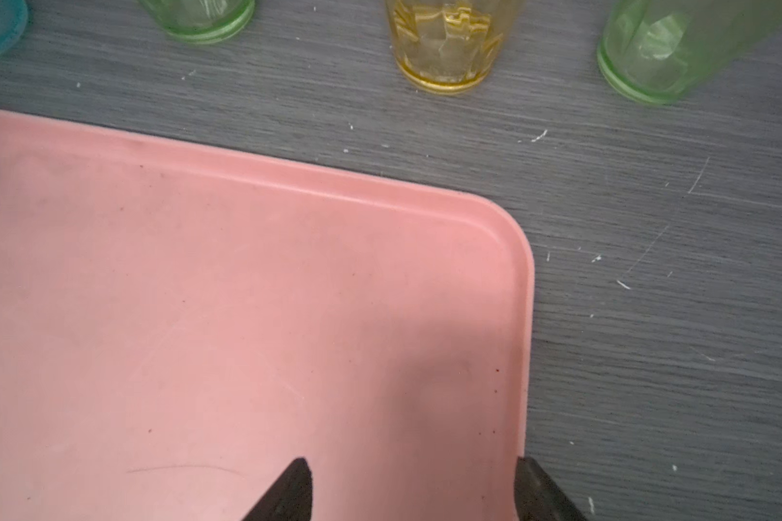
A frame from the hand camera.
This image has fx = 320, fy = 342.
Q: Is a small leftward camera yaw a good way to centre the short green faceted tumbler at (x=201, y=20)?
A: yes
Q: To hold on to the salmon-pink tray at (x=230, y=313) for as long as possible while panning, which way should the camera go, left or right?
A: left
Q: Which way should the gripper drift, left or right, to steer clear of the short green faceted tumbler?
A: right
